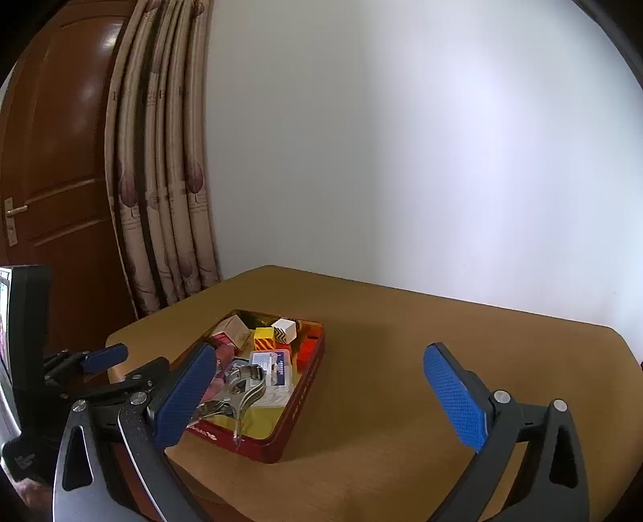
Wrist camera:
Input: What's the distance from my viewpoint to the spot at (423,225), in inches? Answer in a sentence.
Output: The estimated depth of the spot at (423,225) from the camera is 20.8in.
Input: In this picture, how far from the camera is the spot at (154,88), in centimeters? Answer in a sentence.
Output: Relative to the camera, the spot at (154,88) sits at a depth of 61.8cm.
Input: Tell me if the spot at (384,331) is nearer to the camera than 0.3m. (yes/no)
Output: no
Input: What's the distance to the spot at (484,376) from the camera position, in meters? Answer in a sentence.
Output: Measured from the camera, the spot at (484,376) is 0.281m away.
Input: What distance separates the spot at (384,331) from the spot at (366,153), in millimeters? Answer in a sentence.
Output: The spot at (366,153) lies at a distance from the spot at (384,331) of about 412mm.
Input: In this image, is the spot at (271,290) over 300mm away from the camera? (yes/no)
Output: yes
